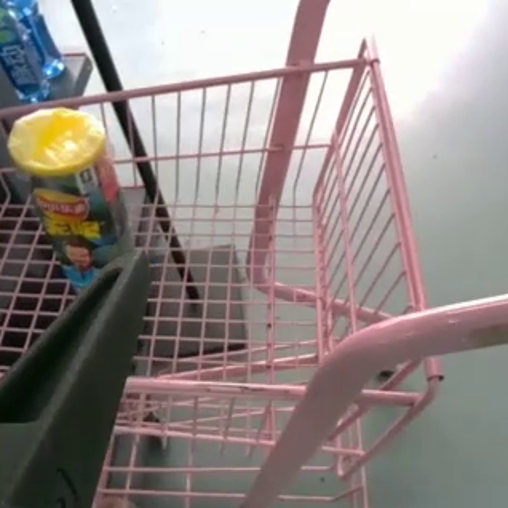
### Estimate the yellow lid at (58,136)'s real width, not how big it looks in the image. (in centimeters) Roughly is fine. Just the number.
6

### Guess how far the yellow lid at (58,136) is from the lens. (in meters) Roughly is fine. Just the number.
0.37

